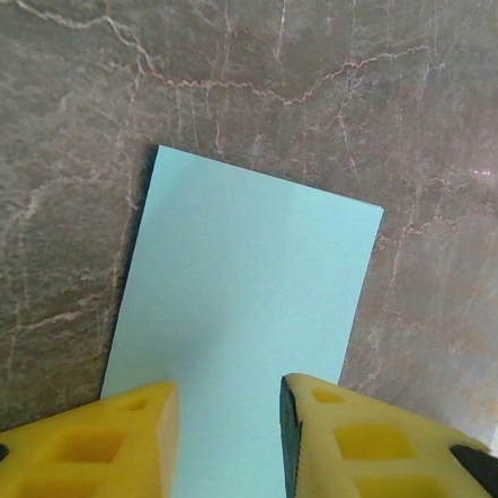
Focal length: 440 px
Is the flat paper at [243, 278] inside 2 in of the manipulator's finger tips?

yes

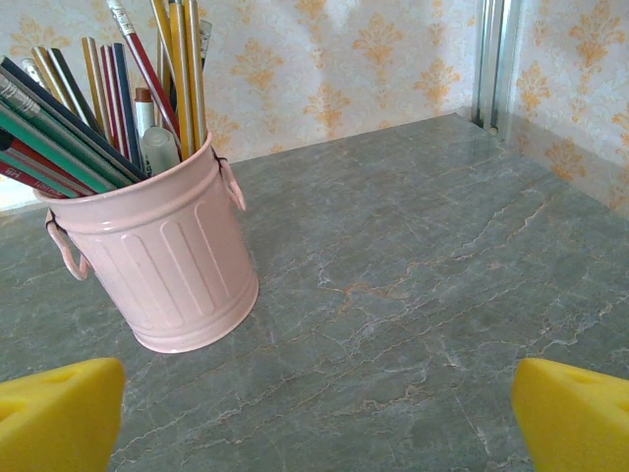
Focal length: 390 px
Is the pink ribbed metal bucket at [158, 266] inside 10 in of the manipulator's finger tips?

yes

